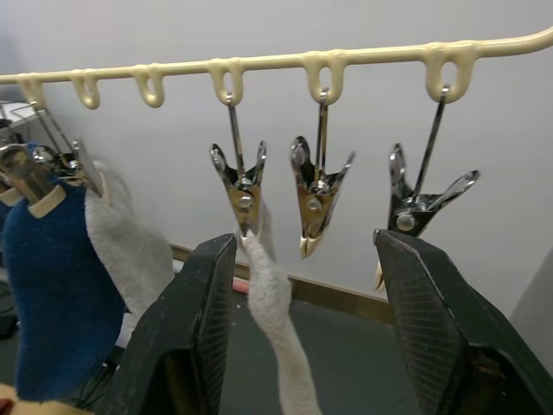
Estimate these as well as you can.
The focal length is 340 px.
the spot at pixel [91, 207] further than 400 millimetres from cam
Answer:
Nope.
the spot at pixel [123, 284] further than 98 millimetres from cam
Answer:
Yep.
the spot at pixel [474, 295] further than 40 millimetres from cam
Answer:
Yep.
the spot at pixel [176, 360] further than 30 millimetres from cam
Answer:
Yep.
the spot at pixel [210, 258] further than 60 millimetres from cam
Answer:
Yep.
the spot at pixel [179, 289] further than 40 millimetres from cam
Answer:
Yep.
